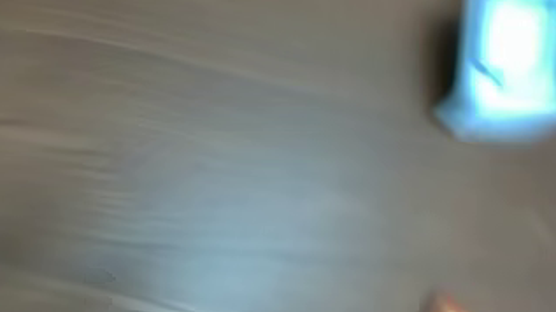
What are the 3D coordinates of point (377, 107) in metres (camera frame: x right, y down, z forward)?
(0.091, -0.044, 0.554)

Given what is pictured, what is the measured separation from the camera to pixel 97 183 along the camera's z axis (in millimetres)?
465

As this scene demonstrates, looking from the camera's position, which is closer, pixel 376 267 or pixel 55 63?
pixel 55 63

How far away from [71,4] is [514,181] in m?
0.446

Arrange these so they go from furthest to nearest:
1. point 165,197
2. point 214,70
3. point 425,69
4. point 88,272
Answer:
point 425,69, point 214,70, point 165,197, point 88,272

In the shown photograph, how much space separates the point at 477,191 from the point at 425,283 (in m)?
0.103

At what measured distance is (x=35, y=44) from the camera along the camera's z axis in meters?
0.476

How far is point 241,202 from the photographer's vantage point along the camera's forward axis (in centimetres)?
49.7

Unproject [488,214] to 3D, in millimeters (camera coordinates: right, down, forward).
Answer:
(194, 56, 562)

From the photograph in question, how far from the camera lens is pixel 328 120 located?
53.7 centimetres

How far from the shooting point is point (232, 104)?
51.4cm

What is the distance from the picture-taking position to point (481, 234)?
1.823 feet

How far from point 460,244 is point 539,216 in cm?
8.9

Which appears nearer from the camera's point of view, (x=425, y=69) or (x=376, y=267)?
(x=376, y=267)

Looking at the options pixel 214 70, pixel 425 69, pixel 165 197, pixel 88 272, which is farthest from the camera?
pixel 425 69

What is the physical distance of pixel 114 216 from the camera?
46.4 cm

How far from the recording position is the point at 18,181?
0.447 meters

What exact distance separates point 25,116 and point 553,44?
17.88 inches

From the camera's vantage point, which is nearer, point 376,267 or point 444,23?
point 376,267

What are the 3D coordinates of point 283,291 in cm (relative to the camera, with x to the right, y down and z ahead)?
(0.3, 11.7, 49.1)

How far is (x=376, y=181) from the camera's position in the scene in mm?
537

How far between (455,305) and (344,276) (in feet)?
0.351

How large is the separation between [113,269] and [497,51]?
370mm
